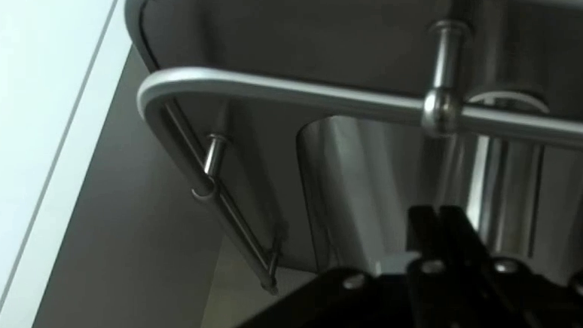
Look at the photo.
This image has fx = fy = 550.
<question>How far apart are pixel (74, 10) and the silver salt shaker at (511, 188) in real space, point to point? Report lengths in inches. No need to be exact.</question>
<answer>12 in</answer>
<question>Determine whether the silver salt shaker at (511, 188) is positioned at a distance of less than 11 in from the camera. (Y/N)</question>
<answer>Y</answer>
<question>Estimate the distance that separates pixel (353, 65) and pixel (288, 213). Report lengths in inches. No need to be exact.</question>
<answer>9 in</answer>
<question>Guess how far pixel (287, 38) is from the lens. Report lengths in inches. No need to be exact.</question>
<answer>8 in</answer>
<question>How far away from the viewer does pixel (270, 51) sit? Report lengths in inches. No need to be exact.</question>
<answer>8 in</answer>
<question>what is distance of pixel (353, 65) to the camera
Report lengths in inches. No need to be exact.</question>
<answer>8 in</answer>
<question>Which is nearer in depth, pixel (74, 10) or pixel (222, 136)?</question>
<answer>pixel (222, 136)</answer>
